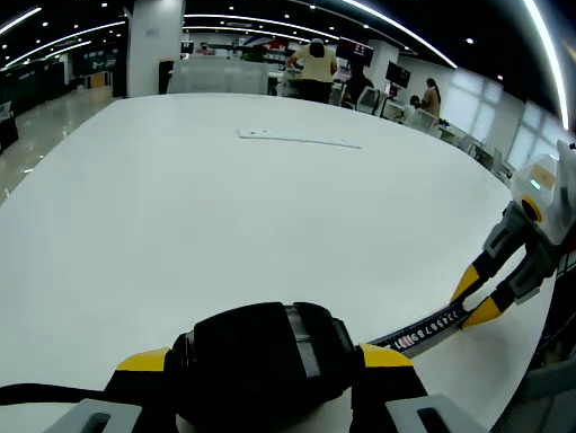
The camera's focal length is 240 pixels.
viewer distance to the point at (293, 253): 229 mm
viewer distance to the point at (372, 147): 585 mm
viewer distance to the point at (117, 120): 490 mm
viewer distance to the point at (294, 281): 202 mm
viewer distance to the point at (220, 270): 196 mm
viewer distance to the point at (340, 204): 317 mm
